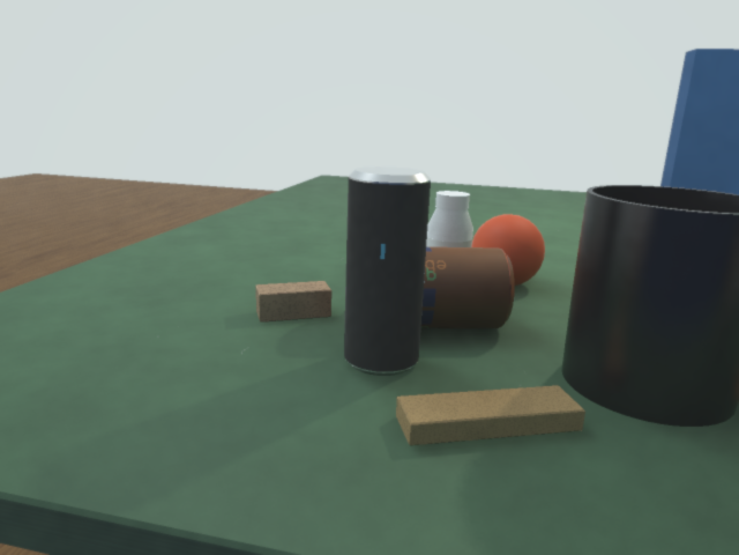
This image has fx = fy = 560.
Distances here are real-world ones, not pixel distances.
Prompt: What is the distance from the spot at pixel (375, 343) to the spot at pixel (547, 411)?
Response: about 0.114 m

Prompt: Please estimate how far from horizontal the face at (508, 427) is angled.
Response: about 90 degrees

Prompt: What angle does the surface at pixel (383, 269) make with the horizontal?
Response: about 90 degrees

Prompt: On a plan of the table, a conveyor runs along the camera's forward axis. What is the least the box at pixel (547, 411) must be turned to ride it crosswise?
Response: about 11 degrees

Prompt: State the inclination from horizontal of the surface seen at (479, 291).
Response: about 77 degrees

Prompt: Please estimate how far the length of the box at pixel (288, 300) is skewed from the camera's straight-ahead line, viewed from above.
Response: about 72 degrees

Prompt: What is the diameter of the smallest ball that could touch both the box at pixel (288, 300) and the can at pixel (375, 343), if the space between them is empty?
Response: about 0.065 m

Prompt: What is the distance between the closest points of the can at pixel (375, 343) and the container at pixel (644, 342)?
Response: about 0.099 m

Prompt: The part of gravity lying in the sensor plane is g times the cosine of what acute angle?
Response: about 17 degrees

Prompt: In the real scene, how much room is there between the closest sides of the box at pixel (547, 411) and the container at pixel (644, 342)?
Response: about 0.024 m

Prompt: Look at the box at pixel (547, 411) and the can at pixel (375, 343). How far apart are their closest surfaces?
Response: about 0.047 m

